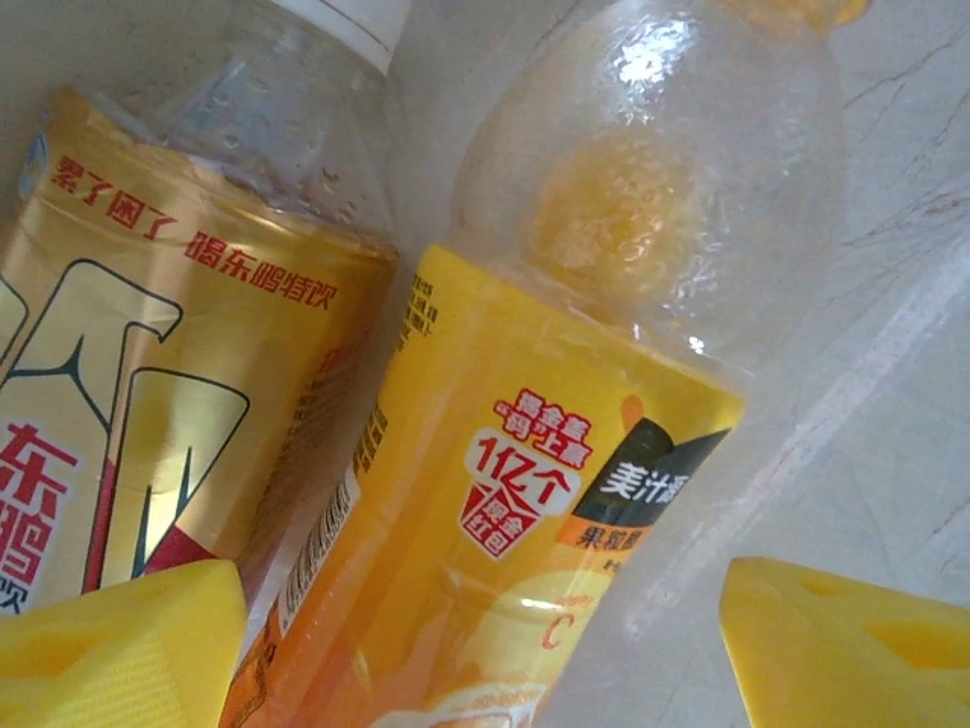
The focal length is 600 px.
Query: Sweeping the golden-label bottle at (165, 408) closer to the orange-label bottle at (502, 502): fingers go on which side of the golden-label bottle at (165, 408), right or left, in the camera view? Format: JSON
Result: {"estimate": "left"}
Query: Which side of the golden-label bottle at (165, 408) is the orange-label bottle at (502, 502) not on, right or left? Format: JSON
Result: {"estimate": "left"}
